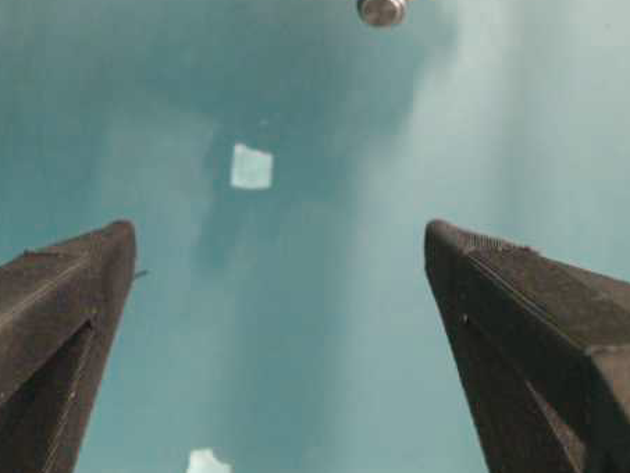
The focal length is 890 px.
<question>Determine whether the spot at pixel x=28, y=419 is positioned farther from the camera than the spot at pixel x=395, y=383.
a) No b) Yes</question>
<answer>a</answer>
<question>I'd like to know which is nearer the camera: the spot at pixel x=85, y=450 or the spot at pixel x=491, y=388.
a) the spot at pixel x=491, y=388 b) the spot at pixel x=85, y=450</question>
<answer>a</answer>
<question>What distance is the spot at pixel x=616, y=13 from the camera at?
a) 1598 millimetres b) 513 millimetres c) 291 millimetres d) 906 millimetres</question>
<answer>c</answer>
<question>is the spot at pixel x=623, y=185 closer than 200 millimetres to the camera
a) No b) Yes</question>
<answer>a</answer>
